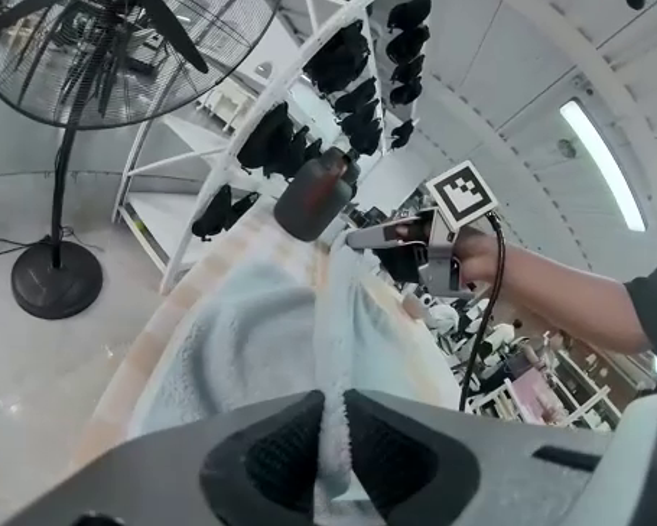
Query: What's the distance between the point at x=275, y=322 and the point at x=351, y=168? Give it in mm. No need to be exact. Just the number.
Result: 381
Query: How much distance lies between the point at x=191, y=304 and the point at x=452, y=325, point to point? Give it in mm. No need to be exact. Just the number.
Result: 4812
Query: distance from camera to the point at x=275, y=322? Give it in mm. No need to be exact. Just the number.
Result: 221
